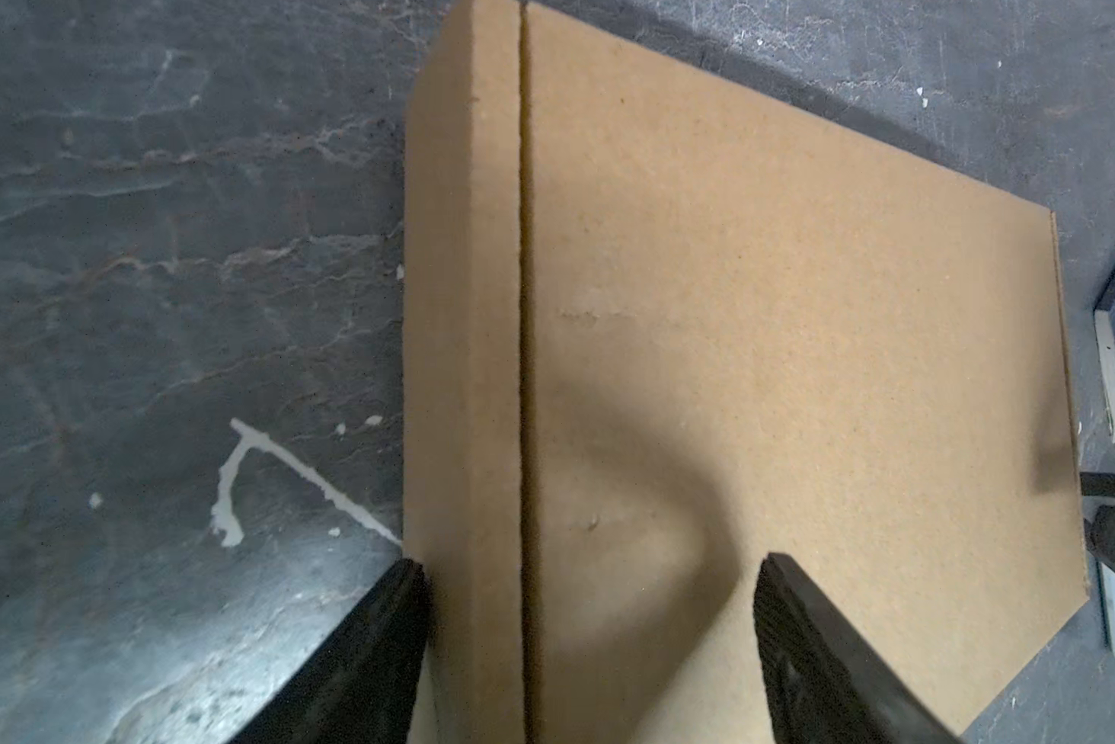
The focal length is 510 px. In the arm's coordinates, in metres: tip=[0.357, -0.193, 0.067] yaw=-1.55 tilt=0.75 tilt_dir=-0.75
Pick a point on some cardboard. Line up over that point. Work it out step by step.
Cardboard: pixel (790, 365)
Where the gripper would land: (590, 598)
Error right in the picture ≈ 0.051 m
Error up in the picture ≈ 0.038 m
Picture right, in the arm's axes = (cos(yaw), sin(yaw)) = (cos(-1.55), sin(-1.55)) = (0.021, -1.000)
Picture up, in the arm's axes = (-sin(yaw), cos(yaw)) = (1.000, 0.021)
Move = error right × picture right + error up × picture up = 0.051 × (0.021, -1.000) + 0.038 × (1.000, 0.021) = (0.039, -0.050) m
Target = tip + move = (0.357, -0.193) + (0.039, -0.050) = (0.396, -0.243) m
Distance to move = √(0.039² + (-0.050)²) = 0.063 m
Lined up already (within 0.02 m)? 0.063 ≥ 0.02, so no
